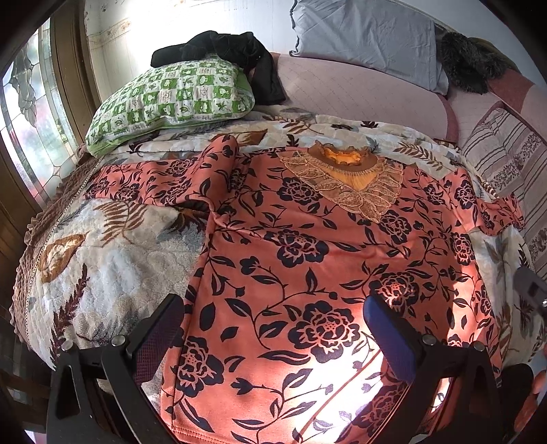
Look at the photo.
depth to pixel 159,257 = 255 mm
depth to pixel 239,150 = 412 mm
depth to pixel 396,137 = 502 mm
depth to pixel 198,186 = 274 mm
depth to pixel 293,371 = 175 mm
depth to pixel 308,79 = 493 mm
